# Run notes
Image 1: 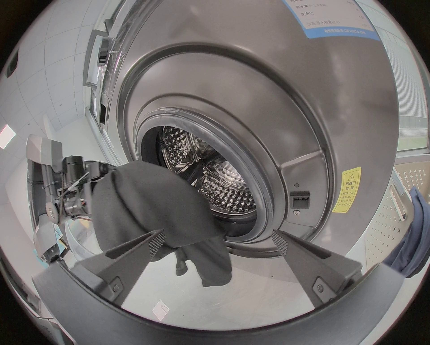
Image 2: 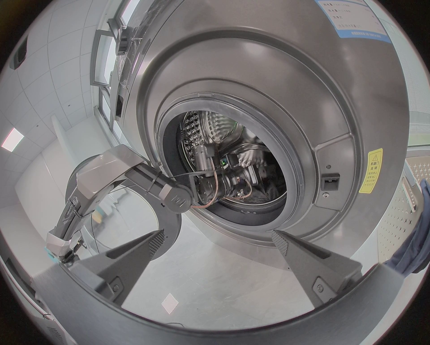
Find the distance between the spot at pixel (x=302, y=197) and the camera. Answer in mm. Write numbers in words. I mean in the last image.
One hundred thirty-one millimetres
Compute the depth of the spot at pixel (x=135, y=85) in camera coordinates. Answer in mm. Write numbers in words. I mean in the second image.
One hundred sixty millimetres
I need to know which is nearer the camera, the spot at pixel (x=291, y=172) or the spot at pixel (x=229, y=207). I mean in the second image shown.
The spot at pixel (x=291, y=172)
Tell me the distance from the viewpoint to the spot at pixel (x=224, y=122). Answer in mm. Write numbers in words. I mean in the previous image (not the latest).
One hundred seven millimetres
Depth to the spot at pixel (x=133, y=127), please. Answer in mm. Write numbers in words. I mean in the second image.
Two hundred seventy-three millimetres
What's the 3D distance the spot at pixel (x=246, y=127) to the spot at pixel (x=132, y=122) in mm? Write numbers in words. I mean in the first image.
Two hundred fifteen millimetres
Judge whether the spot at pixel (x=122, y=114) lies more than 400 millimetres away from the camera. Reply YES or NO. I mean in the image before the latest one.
NO
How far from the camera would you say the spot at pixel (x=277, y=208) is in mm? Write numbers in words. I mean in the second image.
Two hundred thirty-two millimetres
